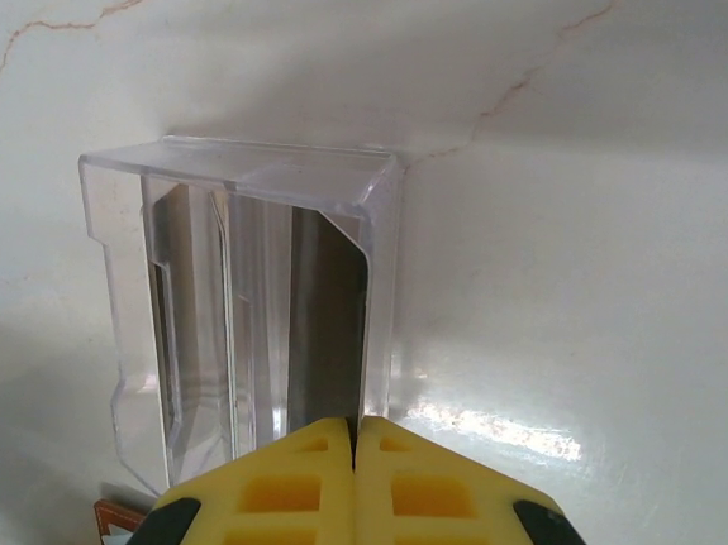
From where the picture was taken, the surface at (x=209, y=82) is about 17 centimeters away.
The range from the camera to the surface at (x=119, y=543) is 24 centimeters.
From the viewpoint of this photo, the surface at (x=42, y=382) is 24 centimeters away.
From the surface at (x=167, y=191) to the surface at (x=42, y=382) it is 15 centimeters.
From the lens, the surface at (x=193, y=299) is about 17 centimeters away.
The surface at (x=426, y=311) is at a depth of 16 centimeters.
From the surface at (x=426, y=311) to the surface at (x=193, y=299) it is 8 centimeters.
